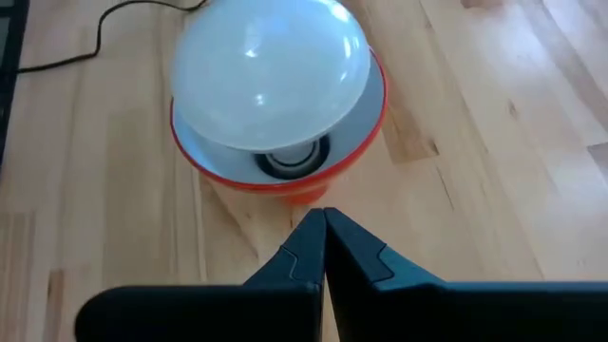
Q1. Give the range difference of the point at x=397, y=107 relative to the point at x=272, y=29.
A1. Just about 18.1 centimetres.

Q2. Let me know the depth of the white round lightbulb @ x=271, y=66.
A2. It's 13.2 centimetres away.

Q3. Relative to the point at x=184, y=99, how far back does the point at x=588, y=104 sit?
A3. It's 17.5 centimetres farther away.

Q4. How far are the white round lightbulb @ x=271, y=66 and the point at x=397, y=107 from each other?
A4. 21.9 centimetres

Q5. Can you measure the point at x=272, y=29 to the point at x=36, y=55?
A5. It comes to 38.3 centimetres.

